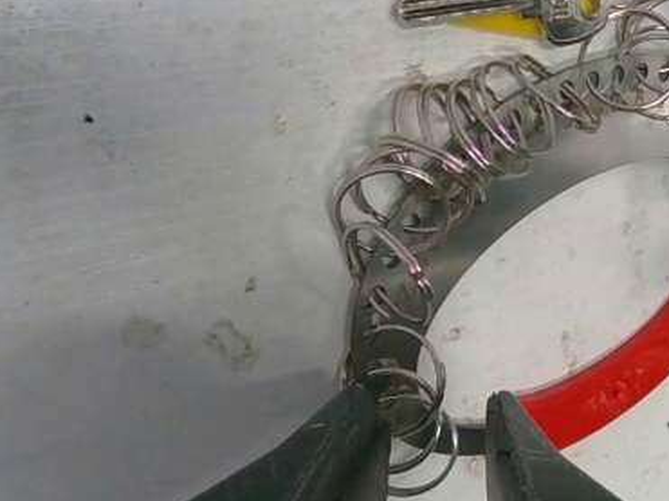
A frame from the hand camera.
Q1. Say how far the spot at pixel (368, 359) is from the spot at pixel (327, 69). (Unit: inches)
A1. about 2 inches

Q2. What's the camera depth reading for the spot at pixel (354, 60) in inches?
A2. about 6 inches

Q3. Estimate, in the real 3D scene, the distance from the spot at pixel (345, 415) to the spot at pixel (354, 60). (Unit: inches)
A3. about 3 inches

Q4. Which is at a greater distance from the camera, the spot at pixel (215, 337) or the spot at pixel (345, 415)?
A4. the spot at pixel (215, 337)

